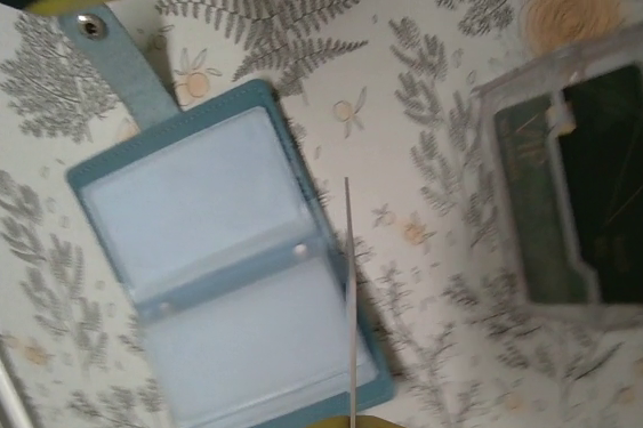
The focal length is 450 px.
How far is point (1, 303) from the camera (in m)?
0.22
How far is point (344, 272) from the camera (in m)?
0.21
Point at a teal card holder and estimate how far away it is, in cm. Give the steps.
Position in the image: (203, 211)
Edge pixels: (139, 318), (333, 231)
Span in pixels = √((333 − 139)² + (318 − 231)²) = 213 px
True span ≈ 10.5 cm
Distance from the camera = focal length × true span / span in pixels = 450 × 10.5 / 213 = 22.2 cm
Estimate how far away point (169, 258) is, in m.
0.21
